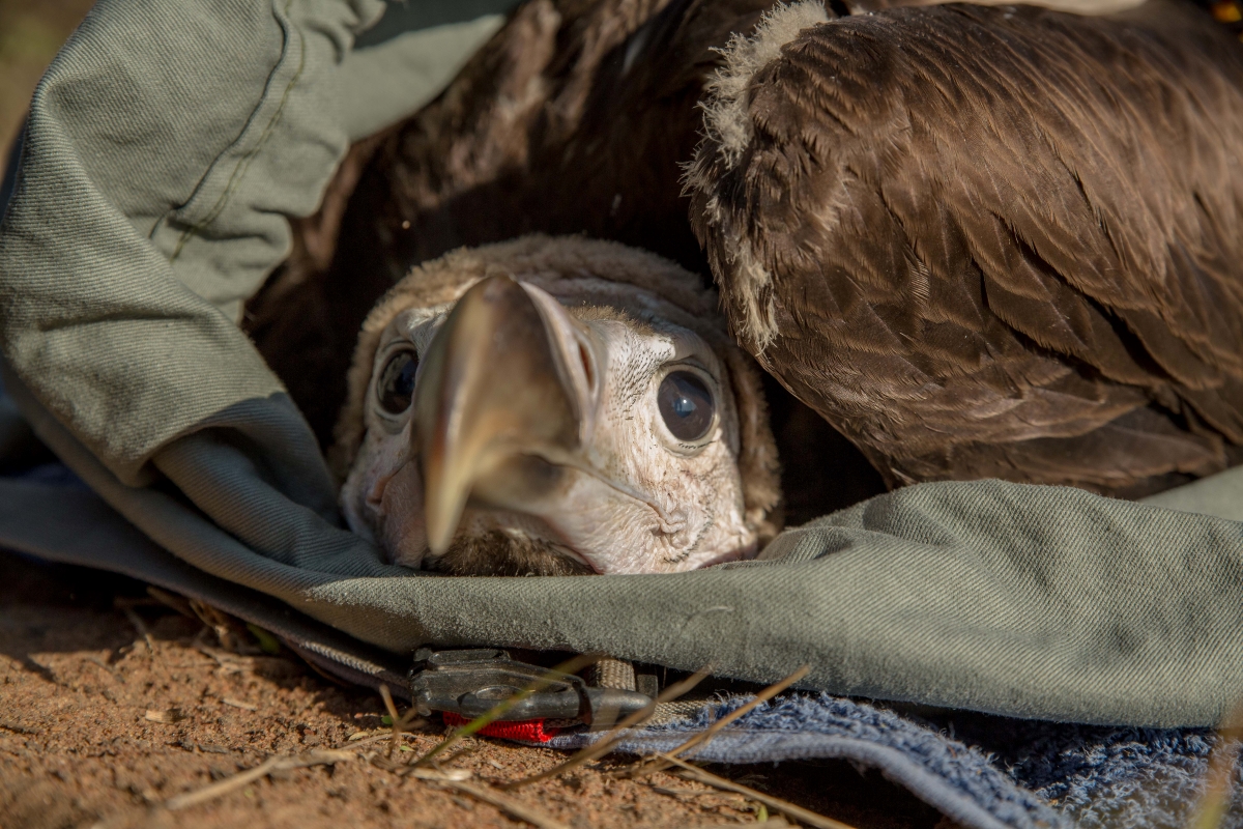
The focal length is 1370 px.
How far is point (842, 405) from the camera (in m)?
0.362
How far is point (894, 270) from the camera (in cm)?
35.3
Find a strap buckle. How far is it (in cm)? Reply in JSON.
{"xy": [504, 680], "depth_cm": 32.3}
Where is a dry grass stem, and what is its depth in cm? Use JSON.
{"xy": [614, 731], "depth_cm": 30.2}
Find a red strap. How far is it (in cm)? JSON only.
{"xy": [506, 729], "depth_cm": 32.1}
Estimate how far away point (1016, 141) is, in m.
0.365
